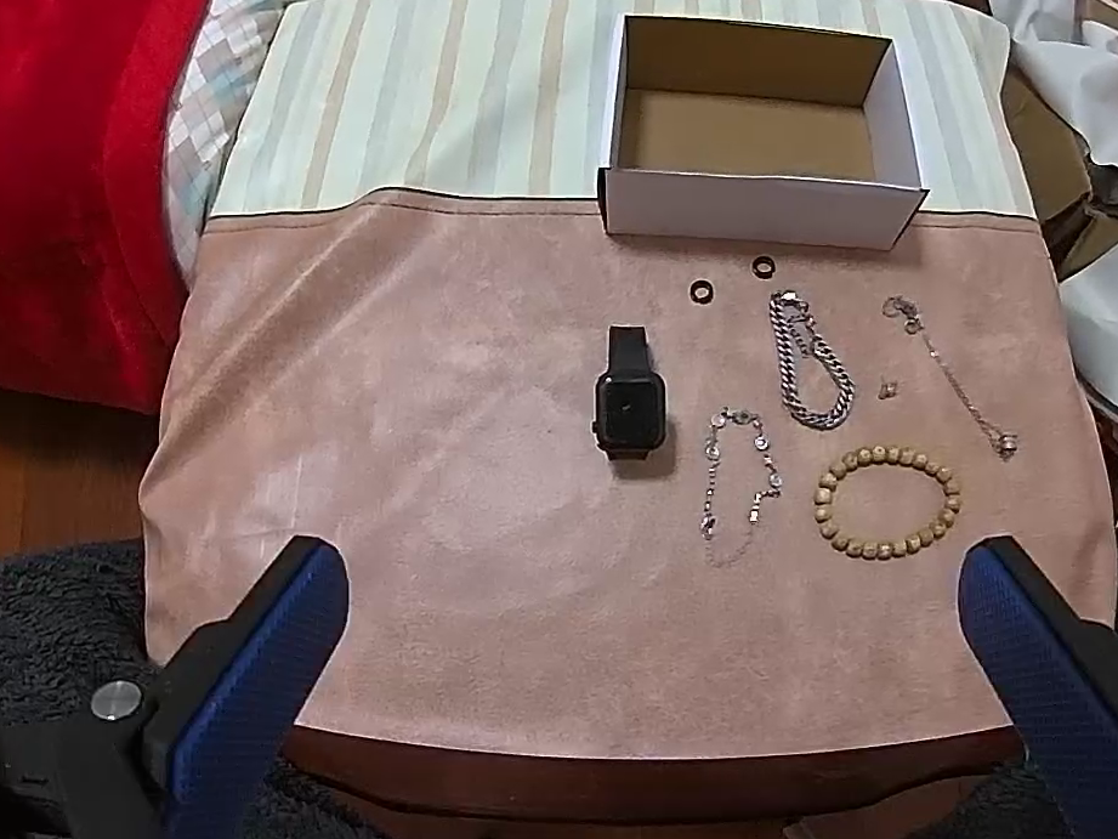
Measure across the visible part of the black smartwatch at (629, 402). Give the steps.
Actual span ≈ 7.0 cm
Edge pixels: (629, 326), (629, 459)
Apparent span = 459 - 326 = 133 px
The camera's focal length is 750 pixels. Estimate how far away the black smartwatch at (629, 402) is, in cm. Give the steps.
Distance = focal length × actual span / apparent span = 750 × 7.0 / 133 = 39.5 cm
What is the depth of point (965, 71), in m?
0.521
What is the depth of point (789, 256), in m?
0.450
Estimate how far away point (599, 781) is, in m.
0.328
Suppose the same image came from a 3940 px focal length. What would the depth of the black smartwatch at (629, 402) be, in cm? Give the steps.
Distance = focal length × actual span / apparent span = 3940 × 7.0 / 133 = 207.4 cm
